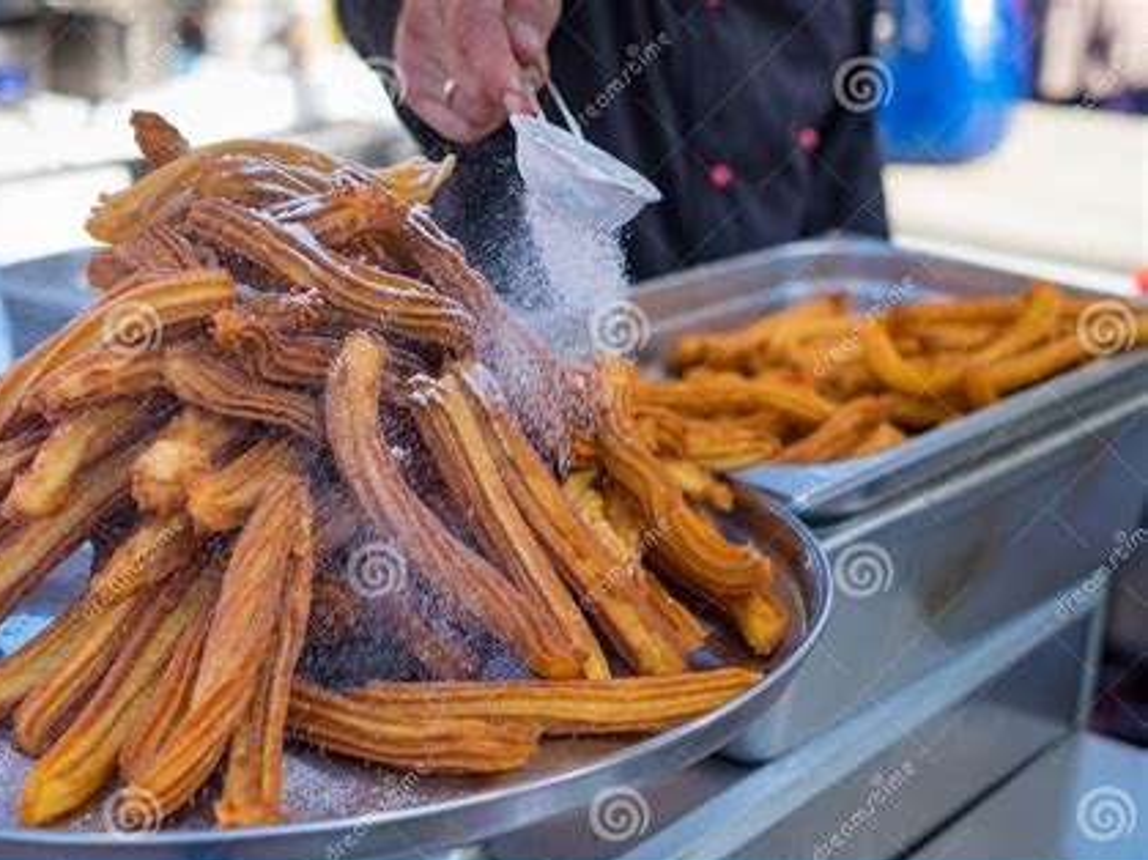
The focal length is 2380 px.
- the fried churro stick seen at (565, 699) width estimate: 1.8 centimeters
- sensor-to-metal scoop seen at (576, 171) distance: 97.0 centimeters
